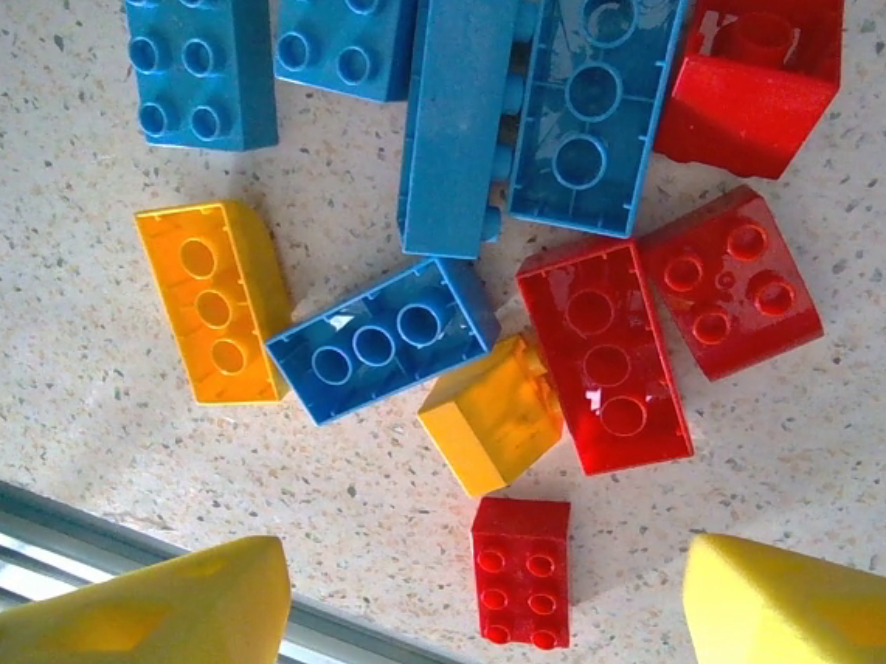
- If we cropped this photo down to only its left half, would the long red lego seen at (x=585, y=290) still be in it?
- No
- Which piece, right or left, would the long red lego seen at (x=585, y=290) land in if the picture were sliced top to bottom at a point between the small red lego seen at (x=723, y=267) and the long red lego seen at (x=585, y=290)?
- Left
